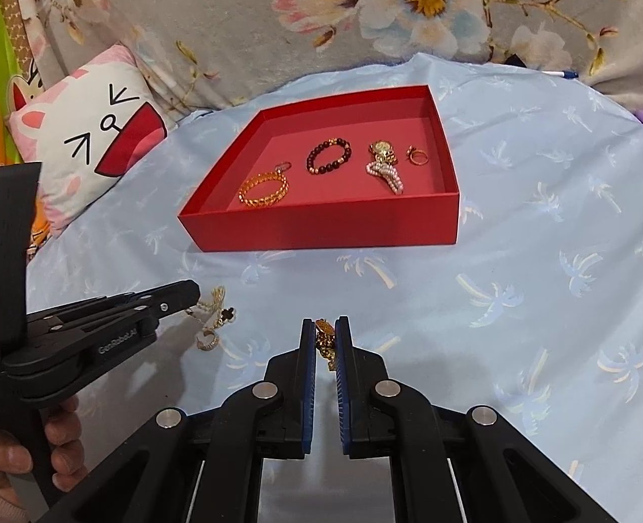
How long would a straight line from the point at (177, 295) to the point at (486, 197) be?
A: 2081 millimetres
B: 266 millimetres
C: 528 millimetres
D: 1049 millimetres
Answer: B
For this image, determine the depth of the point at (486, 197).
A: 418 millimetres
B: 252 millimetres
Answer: B
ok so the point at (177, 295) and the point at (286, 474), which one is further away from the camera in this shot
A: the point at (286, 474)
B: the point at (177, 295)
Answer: B
